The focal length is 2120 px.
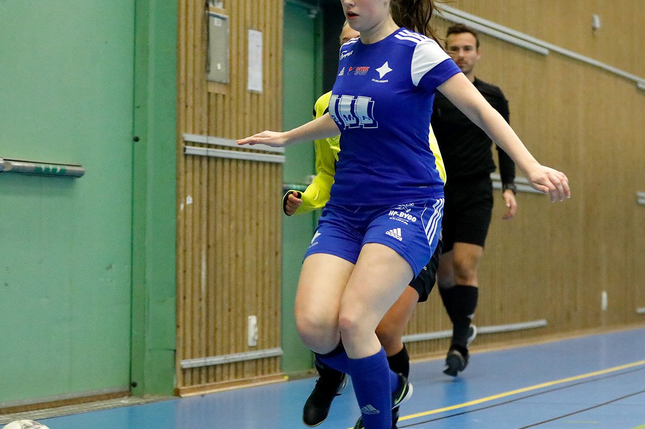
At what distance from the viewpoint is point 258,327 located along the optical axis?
44.3 feet

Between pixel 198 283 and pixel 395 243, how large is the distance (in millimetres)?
5576

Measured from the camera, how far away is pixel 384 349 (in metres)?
8.31

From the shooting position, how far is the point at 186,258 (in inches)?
483

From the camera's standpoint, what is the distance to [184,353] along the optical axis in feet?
40.0

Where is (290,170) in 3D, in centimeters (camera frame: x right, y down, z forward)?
(-22, -31, 1461)

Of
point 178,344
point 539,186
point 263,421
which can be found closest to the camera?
point 539,186

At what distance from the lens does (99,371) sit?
38.7ft

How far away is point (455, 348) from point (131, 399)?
8.44 ft

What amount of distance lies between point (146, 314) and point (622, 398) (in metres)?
2.73

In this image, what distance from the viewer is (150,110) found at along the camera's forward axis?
483 inches

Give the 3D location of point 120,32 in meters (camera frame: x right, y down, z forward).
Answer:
(-1.16, -1.05, 12.20)

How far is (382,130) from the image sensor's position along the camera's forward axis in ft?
23.5

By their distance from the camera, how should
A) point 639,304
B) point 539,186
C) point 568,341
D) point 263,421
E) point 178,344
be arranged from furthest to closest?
point 639,304
point 568,341
point 178,344
point 263,421
point 539,186

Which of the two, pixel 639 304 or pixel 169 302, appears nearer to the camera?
pixel 169 302

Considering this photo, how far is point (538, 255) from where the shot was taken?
21404 millimetres

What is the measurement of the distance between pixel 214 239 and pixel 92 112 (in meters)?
1.37

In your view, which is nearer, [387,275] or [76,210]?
[387,275]

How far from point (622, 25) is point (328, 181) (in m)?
17.9

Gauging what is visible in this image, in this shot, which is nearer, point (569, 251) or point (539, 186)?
point (539, 186)

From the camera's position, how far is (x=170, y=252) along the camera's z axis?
12.2 m

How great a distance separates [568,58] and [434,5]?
14923 millimetres

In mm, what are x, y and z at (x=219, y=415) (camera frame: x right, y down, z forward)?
(-514, 1002, 10560)
